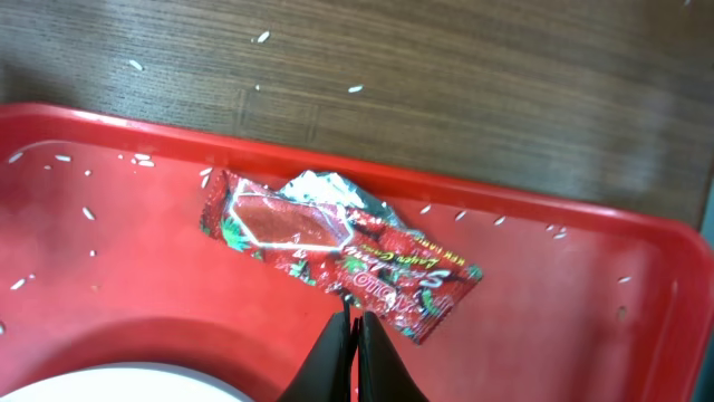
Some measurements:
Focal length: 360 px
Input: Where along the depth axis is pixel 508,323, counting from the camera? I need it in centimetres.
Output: I'd say 21.2 centimetres.
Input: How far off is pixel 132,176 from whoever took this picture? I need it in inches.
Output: 6.8 inches.
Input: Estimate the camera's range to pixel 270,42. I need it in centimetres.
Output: 17.8 centimetres, roughly.
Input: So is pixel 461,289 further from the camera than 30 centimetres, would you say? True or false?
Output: False
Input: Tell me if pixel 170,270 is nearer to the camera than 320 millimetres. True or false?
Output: True
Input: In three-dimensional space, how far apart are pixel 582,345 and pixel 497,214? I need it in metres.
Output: approx 0.104 metres
